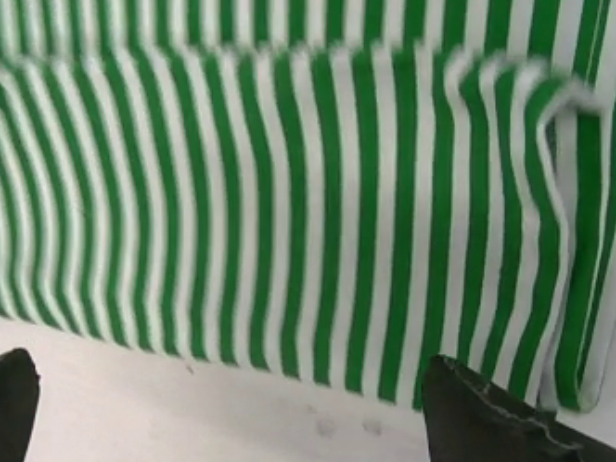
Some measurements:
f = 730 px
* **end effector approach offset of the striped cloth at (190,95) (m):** 0.086
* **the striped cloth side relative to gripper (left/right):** left
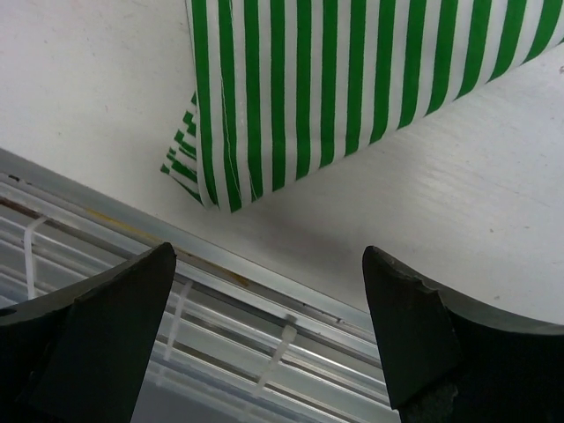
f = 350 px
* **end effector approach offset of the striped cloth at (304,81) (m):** 0.047
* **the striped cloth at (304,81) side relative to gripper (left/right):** right
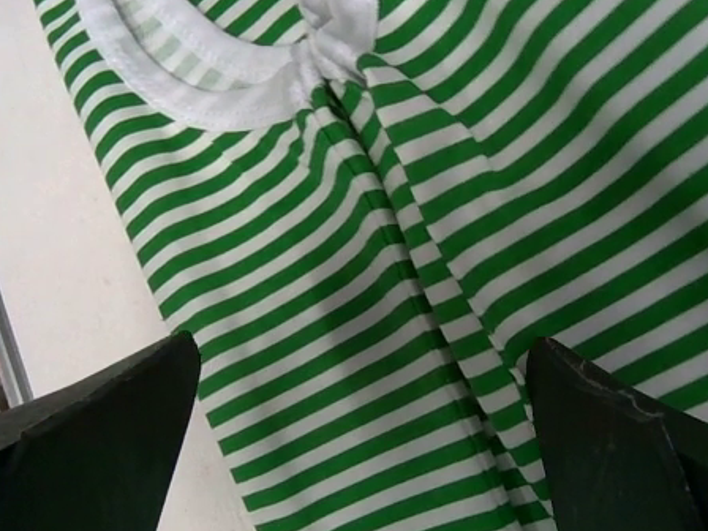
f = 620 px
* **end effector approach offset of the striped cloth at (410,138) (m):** 0.056
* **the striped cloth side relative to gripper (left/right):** right
